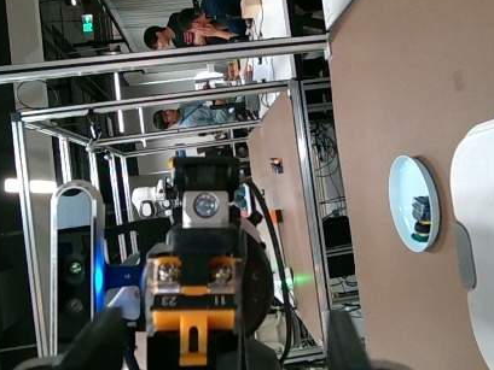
**What two moves in the plane normal to the approach direction would put the TCP in line with the switch located at column 192, row 327 in centimetres?**
Left 1.2 centimetres / up 0.1 centimetres.

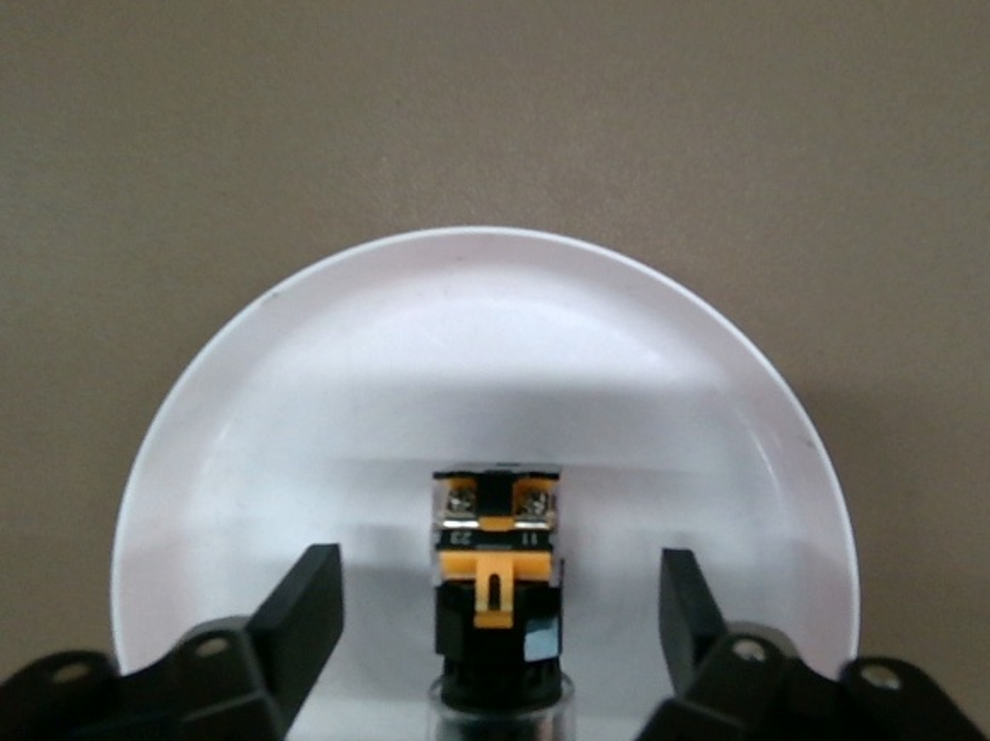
**What two moves in the plane normal to the approach direction would put the TCP in line with the plate located at column 493, row 333?
a: left 0.4 centimetres / down 5.9 centimetres
b: left 0.4 centimetres / up 5.9 centimetres**
b

